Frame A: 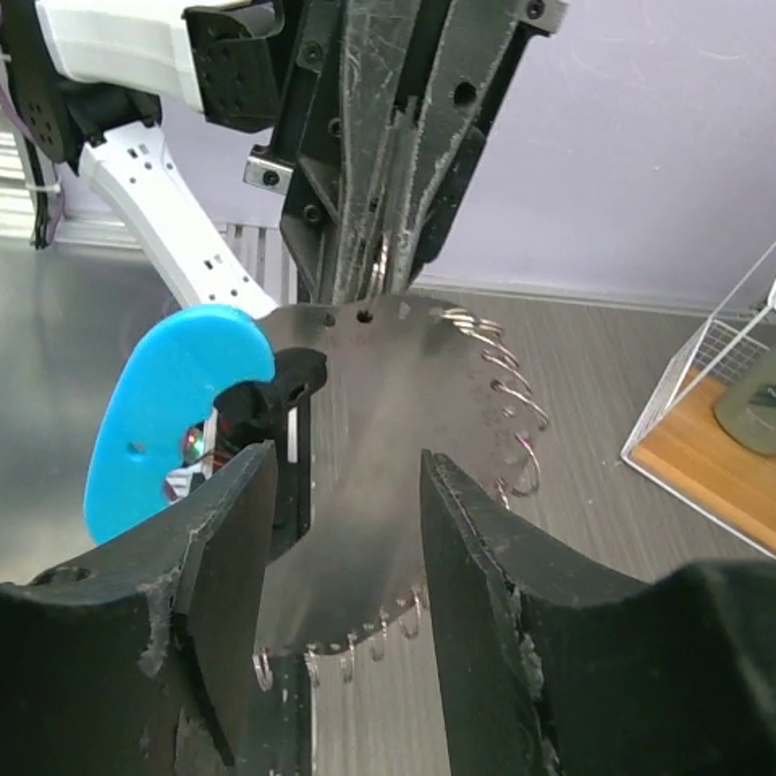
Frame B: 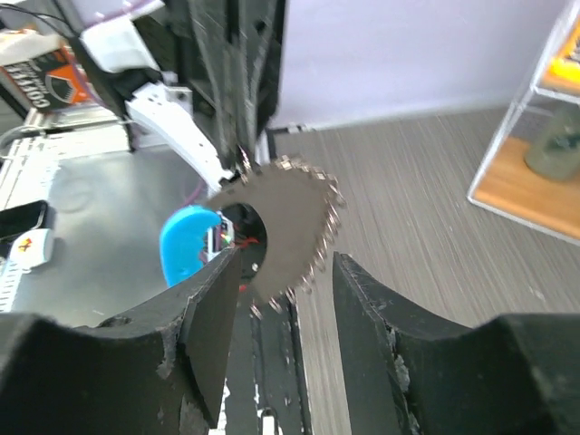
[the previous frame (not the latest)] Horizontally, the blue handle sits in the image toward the left.
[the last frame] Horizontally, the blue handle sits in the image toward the left.
